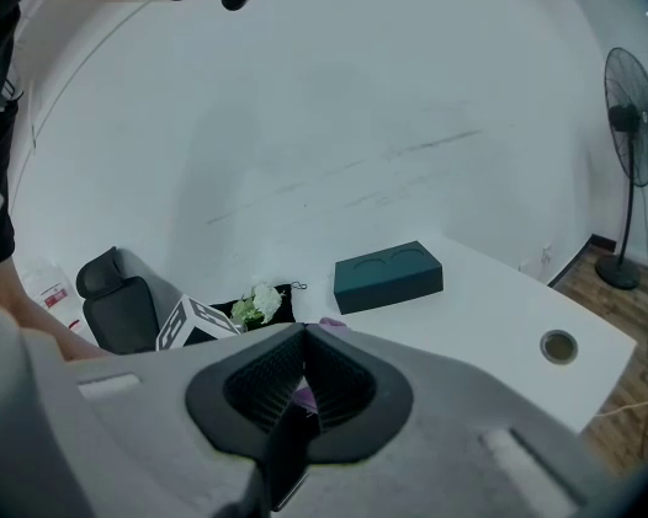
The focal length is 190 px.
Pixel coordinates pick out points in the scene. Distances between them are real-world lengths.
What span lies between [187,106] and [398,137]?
65.5cm

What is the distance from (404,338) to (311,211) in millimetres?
400

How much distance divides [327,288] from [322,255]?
10.4 centimetres

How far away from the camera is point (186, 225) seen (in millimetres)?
512

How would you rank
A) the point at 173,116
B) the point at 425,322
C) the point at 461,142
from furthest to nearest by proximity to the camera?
the point at 461,142
the point at 173,116
the point at 425,322

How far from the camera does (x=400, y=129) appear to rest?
0.455 meters

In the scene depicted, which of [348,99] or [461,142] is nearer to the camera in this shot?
[348,99]

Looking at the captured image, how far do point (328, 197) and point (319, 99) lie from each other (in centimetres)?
28.7

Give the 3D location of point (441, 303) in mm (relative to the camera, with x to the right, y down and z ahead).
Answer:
(246, 97, 361)

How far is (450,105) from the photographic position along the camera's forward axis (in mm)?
425

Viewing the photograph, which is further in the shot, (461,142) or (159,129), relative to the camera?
(461,142)

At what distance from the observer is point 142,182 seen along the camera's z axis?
17.16 inches

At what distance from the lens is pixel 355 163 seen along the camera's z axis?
48.6 centimetres

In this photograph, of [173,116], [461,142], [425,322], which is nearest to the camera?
[425,322]

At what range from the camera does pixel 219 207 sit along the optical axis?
0.500 metres

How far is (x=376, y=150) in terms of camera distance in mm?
476

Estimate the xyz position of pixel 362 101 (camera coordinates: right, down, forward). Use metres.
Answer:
(0.121, -0.442, 0.416)

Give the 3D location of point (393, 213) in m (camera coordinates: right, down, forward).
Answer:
(0.218, -0.137, 0.551)

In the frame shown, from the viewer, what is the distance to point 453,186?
532 mm

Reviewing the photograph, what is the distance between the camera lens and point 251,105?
0.393 metres

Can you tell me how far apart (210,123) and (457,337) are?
77.9cm

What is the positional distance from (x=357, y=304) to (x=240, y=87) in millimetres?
667

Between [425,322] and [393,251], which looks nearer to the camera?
[425,322]
